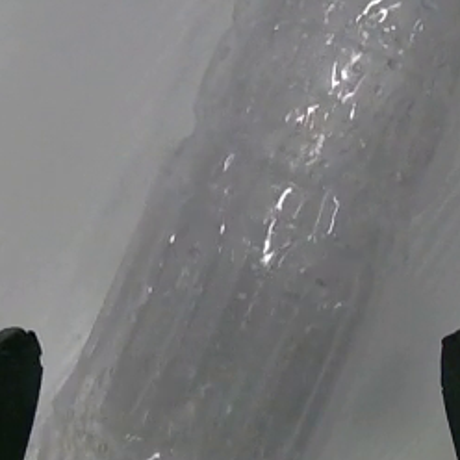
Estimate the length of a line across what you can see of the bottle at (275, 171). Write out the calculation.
True span ~ 6.5 cm
Endpoints: (191, 134), (401, 227)
Span in the image = sqrt((401 - 191)**2 + (227 - 134)**2) = 230 px
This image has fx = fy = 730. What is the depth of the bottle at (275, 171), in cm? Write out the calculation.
Depth = focal length * true span / span in the image = 730 * 6.5 / 230 = 20.6 cm
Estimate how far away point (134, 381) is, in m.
0.206
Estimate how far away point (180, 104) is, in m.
0.206
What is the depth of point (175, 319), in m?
0.206
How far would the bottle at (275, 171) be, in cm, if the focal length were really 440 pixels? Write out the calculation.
Depth = focal length * true span / span in the image = 440 * 6.5 / 230 = 12.4 cm
